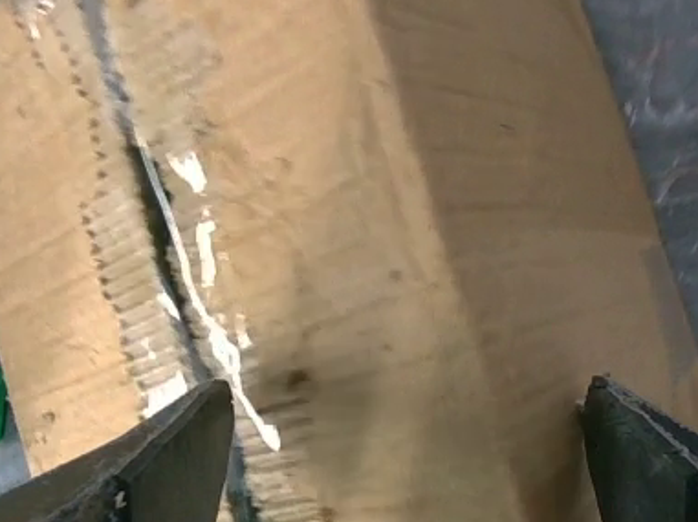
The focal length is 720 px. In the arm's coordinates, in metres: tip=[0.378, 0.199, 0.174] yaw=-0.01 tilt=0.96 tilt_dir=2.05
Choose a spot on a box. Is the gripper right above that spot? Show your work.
Box: pixel (295, 110)
Going straight down, the gripper lands at: (405, 396)
Offset right in the picture ≈ -0.013 m
Offset up in the picture ≈ 0.058 m
Picture right, in the arm's axes = (cos(yaw), sin(yaw)) = (cos(-0.01), sin(-0.01)) = (1.000, -0.010)
Picture up, in the arm's axes = (-sin(yaw), cos(yaw)) = (0.010, 1.000)
Move = offset right × picture right + offset up × picture up = -0.013 × (1.000, -0.010) + 0.058 × (0.010, 1.000) = (-0.012, 0.058) m
Goal = tip + move = (0.378, 0.199) + (-0.012, 0.058) = (0.366, 0.257) m
Distance to move = √((-0.012)² + 0.058²) = 0.059 m
Lined up (within 0.02 m)? 0.059 ≥ 0.02, so no
